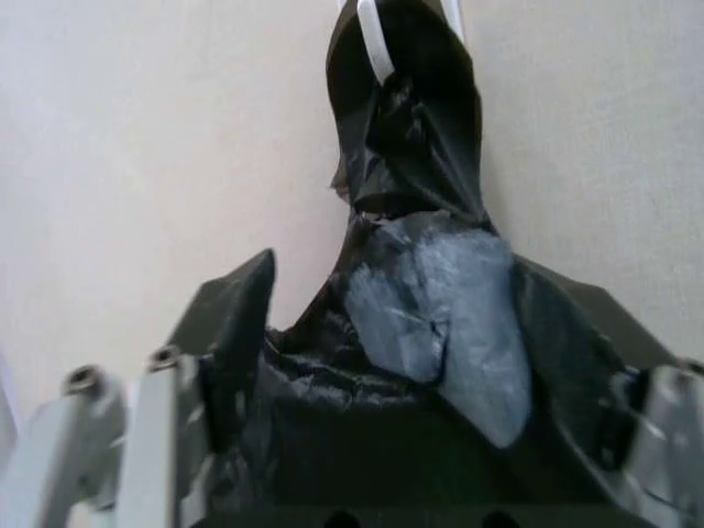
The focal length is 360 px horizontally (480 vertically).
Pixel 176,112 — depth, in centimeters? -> About 21.6 cm
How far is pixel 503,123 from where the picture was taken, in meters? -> About 0.149 m
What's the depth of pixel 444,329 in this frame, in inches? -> About 4.7 in
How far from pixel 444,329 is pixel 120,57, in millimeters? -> About 238 mm
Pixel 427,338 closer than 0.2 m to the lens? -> Yes
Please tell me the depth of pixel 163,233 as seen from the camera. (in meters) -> About 0.245 m
